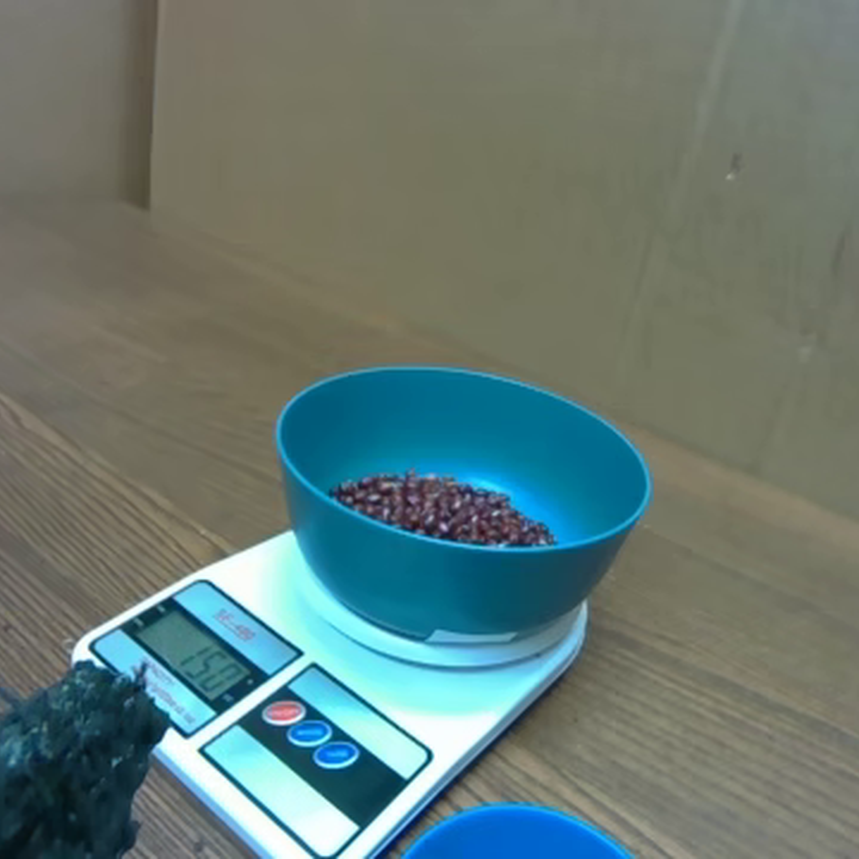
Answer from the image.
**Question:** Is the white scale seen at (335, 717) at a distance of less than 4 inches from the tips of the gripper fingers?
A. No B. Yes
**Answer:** A

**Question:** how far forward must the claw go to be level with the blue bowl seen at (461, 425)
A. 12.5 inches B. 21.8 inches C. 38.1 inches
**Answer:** A

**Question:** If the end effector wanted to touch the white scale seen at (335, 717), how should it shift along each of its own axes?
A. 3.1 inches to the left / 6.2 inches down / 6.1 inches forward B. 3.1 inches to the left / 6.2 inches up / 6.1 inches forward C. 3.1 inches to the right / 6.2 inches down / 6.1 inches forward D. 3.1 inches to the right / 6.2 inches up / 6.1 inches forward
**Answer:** A

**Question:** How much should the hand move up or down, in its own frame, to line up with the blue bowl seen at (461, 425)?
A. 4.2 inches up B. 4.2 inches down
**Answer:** B

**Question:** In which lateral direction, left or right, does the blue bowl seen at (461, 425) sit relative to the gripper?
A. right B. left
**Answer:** B

